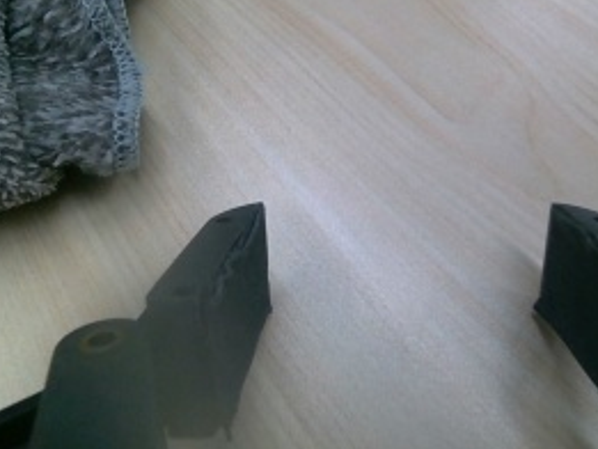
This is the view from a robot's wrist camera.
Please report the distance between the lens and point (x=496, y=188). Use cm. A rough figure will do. Approx. 11 cm.
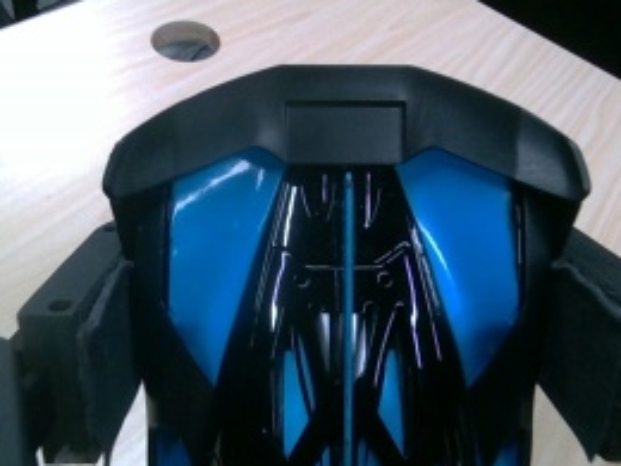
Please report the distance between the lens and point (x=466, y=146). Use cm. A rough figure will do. Approx. 7 cm.
